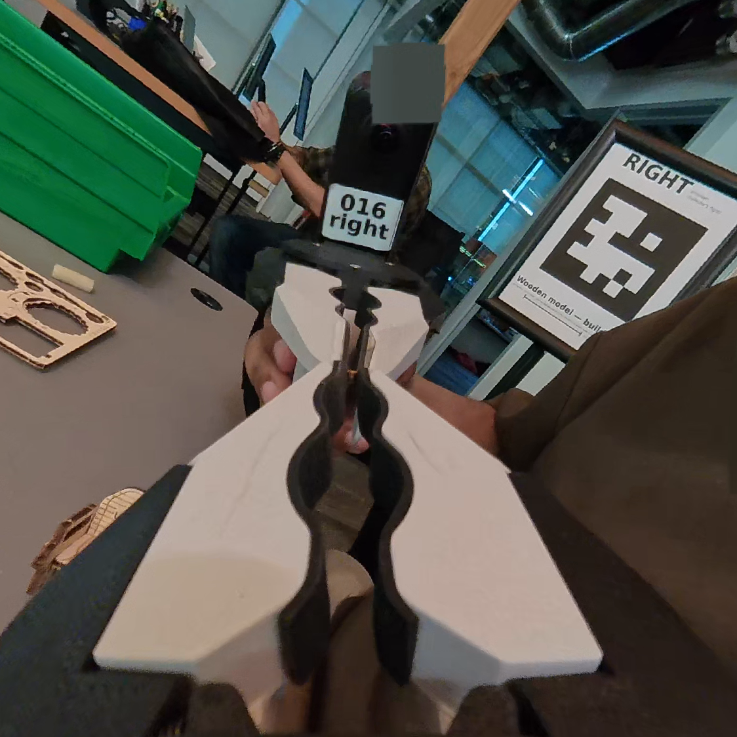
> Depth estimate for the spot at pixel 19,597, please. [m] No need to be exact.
0.16
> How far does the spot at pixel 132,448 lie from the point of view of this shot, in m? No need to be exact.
0.26
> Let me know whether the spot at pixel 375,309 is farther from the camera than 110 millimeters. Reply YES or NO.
YES
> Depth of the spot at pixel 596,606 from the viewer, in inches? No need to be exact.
3
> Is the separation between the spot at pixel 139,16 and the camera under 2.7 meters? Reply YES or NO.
YES
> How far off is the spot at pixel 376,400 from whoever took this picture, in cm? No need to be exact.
12
